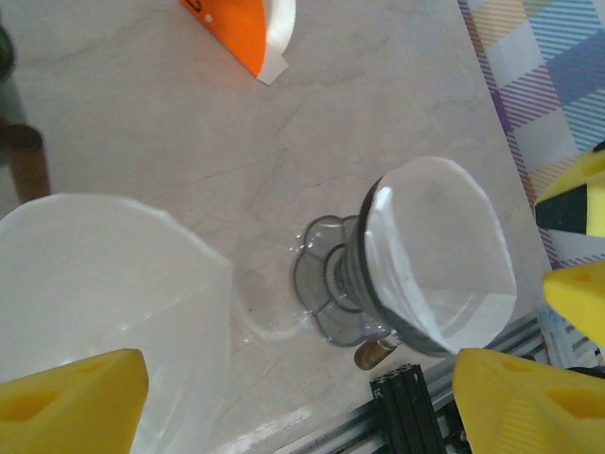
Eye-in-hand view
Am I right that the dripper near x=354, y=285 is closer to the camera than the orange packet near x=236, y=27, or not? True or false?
true
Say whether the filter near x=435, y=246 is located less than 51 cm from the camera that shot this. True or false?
true
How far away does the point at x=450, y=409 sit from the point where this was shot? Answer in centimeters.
42.5 cm
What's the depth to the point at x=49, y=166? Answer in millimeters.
286 mm
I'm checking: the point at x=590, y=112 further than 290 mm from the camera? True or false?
true
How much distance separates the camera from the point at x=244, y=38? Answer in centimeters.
37.4 cm
